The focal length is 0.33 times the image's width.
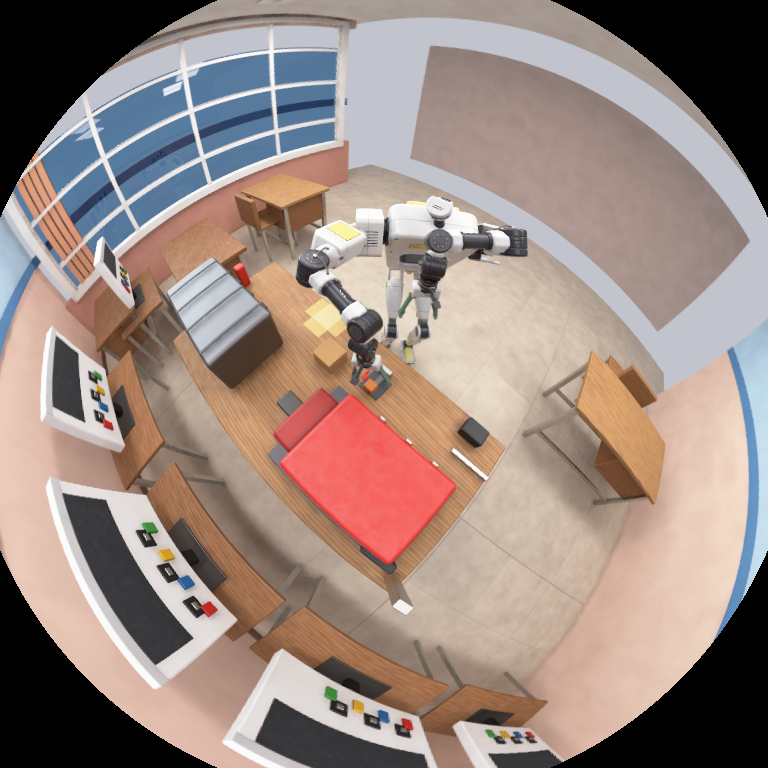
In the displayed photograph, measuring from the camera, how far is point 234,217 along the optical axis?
2581 mm

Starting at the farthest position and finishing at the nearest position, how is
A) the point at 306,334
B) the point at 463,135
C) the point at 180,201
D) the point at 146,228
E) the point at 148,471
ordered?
the point at 463,135 > the point at 180,201 > the point at 146,228 > the point at 148,471 > the point at 306,334

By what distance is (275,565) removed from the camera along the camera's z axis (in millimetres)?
1352

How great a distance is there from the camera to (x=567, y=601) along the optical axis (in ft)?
4.157

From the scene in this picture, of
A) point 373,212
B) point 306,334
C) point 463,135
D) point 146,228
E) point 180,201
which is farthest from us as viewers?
point 463,135

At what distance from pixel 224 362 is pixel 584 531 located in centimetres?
305.0

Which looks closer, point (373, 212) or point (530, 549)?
point (373, 212)

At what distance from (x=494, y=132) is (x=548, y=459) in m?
5.876

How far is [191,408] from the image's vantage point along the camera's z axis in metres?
1.737

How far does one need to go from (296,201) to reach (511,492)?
10.582 feet

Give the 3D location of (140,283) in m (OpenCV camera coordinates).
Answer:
(-2.408, -0.994, 1.515)

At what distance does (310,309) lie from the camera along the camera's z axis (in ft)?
4.261

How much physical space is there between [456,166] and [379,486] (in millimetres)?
6486

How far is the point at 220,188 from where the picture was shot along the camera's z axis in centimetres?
206.8

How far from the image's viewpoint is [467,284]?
8.460 ft

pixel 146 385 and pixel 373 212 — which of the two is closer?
pixel 373 212

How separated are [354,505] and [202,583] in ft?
3.009

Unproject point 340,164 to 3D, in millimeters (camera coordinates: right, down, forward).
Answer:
(-749, -3777, 3139)

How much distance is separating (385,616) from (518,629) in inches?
47.94

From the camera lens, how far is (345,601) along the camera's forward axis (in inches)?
51.02

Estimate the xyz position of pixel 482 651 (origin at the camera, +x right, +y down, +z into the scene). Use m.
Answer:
(0.811, 2.201, 1.107)

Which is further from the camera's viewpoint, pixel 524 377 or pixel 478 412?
pixel 524 377

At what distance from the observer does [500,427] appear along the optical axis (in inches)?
76.03
